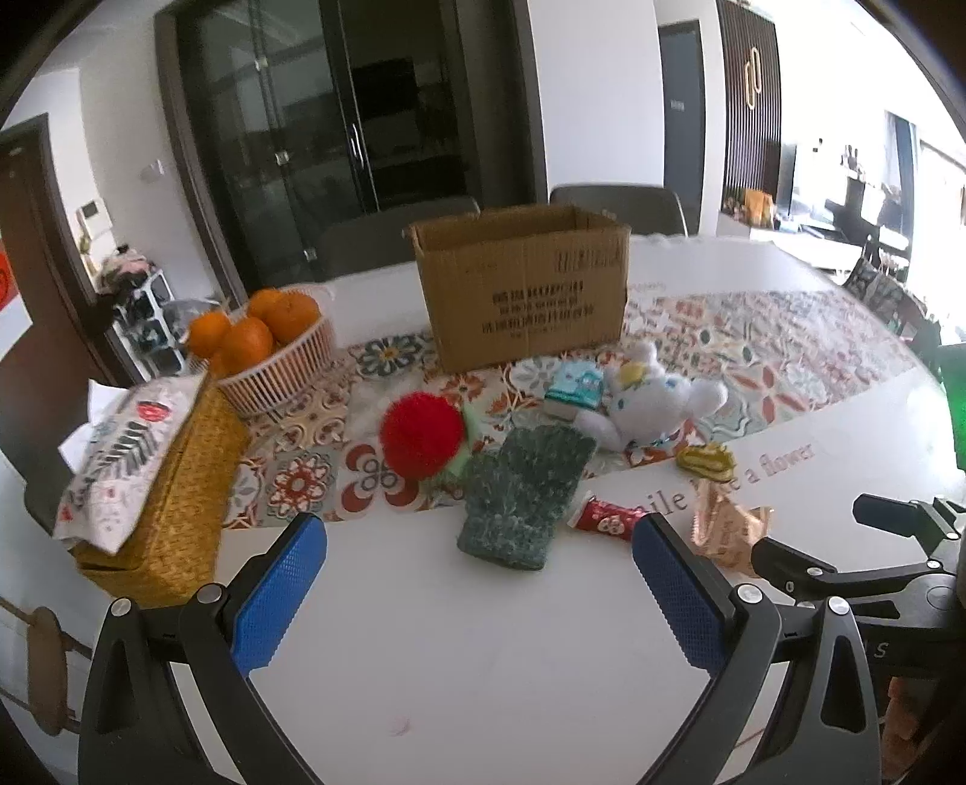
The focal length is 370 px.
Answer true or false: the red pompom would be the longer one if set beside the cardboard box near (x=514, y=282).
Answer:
False.
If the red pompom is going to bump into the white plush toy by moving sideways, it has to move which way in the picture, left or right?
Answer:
Right.
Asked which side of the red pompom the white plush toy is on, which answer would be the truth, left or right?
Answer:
Right.
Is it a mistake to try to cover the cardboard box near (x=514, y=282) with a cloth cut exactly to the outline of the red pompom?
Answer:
Yes.
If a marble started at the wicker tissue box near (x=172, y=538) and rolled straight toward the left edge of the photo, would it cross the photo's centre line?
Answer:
No.
